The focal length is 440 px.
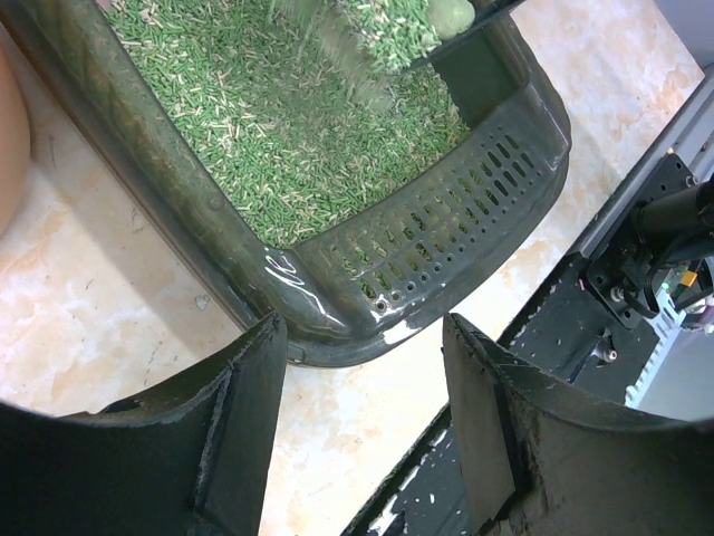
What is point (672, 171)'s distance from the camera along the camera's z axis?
43.7cm

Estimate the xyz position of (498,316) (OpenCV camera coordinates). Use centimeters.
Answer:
(10.5, 3.7, 33.9)

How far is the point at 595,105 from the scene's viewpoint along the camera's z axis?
1.397 ft

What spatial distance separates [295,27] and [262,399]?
0.264 metres

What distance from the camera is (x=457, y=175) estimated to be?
260mm

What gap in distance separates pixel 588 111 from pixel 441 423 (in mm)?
331

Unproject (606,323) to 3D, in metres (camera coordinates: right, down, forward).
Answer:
(0.209, 0.047, 0.371)

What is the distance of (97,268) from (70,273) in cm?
1.3

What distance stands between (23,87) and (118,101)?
0.379 feet

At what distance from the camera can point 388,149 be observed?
0.307 m

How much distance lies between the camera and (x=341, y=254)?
0.224 meters

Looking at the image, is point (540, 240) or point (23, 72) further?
point (540, 240)

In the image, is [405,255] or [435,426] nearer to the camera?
[405,255]

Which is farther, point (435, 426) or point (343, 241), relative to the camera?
point (435, 426)

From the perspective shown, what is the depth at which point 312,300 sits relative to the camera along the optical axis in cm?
20.6

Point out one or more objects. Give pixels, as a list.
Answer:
- scoop (451, 46)

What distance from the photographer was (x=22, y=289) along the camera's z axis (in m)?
0.232

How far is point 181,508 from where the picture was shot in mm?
67
